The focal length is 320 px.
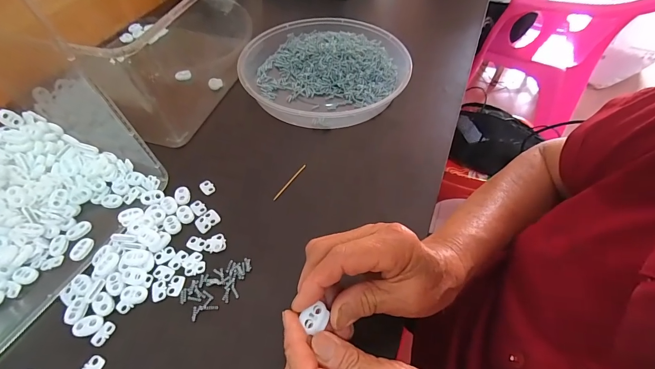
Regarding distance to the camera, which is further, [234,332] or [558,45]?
[558,45]

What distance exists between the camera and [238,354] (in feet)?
0.862

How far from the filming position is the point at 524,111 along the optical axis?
1.611 meters

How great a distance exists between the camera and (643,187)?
0.201 metres

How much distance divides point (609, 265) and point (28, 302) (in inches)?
17.94

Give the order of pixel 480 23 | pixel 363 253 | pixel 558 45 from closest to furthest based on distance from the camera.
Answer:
pixel 363 253 → pixel 480 23 → pixel 558 45

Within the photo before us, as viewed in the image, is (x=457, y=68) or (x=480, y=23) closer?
(x=457, y=68)

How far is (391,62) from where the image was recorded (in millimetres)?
483

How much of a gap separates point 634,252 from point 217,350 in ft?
0.974

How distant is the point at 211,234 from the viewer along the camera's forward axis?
0.328 meters

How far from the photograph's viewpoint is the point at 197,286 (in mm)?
297

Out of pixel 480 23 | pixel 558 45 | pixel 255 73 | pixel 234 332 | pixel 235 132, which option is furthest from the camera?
pixel 558 45

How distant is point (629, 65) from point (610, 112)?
1867mm

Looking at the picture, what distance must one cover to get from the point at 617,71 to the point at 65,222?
7.249ft

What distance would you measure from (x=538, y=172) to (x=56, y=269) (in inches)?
18.31

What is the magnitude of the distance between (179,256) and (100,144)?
17.1 cm

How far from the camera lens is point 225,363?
0.848 ft

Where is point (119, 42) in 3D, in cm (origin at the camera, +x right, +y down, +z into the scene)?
(-35.7, -24.3, 55.8)

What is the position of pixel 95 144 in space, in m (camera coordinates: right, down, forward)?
(-0.262, -0.046, 0.369)

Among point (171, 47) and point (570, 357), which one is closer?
point (570, 357)

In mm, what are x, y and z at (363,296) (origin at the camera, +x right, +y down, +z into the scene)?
(24, 76, 222)

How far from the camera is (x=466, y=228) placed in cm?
27.9

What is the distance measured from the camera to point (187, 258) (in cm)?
31.3
